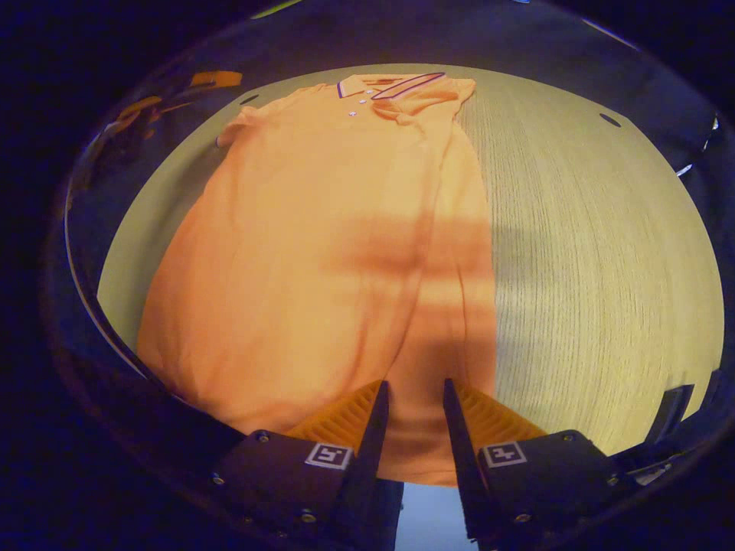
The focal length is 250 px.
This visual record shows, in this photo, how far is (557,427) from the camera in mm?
103

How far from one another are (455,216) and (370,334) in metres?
0.11

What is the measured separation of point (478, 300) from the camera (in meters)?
0.15

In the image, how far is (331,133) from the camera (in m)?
0.24

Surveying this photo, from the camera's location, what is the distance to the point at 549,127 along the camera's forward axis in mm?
196

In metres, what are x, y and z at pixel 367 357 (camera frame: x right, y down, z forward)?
(-0.001, 0.060, 0.151)

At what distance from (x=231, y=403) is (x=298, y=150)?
28.6 centimetres

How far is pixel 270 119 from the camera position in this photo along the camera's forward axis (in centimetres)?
28.9

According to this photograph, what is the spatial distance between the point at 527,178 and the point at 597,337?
170mm

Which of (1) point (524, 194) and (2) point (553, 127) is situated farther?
(2) point (553, 127)

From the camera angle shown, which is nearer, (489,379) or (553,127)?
(489,379)

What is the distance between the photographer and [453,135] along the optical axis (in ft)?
0.66

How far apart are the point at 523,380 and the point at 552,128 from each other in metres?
0.34

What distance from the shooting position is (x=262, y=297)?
179mm

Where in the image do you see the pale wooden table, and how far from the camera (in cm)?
[599, 252], 13.7 cm

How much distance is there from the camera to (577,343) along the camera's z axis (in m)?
0.12

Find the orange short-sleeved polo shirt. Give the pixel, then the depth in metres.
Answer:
[324, 252], 0.181 metres

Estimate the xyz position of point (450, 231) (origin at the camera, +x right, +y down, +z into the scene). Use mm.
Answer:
(59, -37, 167)

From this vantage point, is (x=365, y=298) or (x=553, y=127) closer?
(x=365, y=298)
